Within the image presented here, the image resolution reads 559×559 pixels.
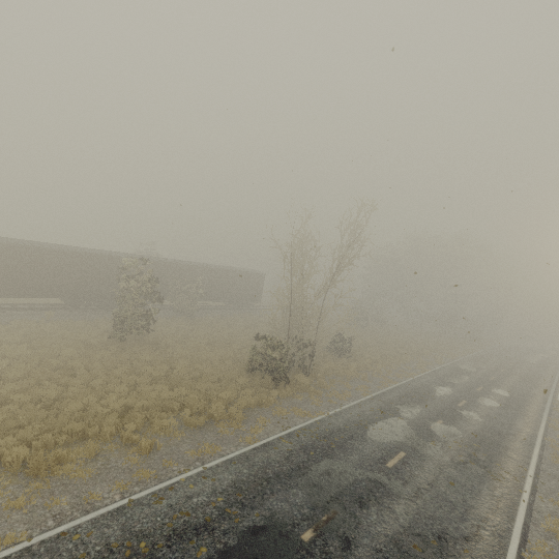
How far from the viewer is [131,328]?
68.9 ft

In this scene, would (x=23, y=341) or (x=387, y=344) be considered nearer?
(x=23, y=341)

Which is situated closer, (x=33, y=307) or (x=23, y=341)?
(x=23, y=341)

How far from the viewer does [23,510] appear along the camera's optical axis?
7.67m

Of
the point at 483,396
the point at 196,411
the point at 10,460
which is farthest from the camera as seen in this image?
the point at 483,396

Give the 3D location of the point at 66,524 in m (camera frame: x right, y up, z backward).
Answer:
(-4.83, -5.54, -7.42)

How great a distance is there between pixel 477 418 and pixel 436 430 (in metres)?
4.12

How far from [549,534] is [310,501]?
7.38 metres

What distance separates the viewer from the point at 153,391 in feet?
46.3

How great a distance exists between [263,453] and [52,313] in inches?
766

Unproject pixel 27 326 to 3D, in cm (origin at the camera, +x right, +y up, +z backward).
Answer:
(-1631, -308, -2073)

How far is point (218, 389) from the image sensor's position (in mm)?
16529

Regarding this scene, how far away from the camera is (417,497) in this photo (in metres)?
10.6

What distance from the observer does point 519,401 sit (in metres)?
23.1

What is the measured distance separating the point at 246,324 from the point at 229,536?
24127 mm

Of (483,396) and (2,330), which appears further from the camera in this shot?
(483,396)

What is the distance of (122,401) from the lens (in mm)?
12913

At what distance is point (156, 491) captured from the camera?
8909mm

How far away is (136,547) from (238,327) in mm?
24937

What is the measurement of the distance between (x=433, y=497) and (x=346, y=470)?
2.68 m

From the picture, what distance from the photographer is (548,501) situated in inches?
481

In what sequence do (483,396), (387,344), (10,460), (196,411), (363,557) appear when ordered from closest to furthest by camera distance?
(363,557)
(10,460)
(196,411)
(483,396)
(387,344)
